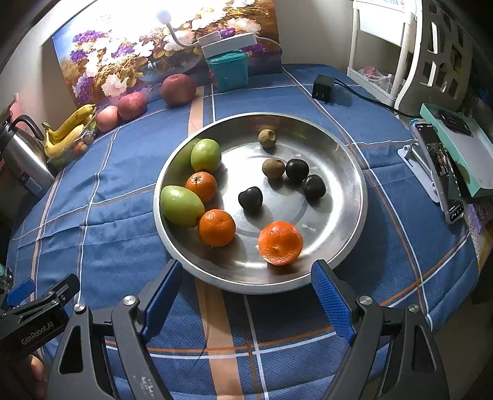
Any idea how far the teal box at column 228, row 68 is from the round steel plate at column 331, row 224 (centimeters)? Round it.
35 cm.
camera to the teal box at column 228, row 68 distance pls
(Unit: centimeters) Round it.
31 cm.
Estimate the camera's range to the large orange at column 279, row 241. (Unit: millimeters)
152 mm.
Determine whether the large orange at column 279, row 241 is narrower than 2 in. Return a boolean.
True
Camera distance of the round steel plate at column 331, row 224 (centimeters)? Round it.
19 cm.
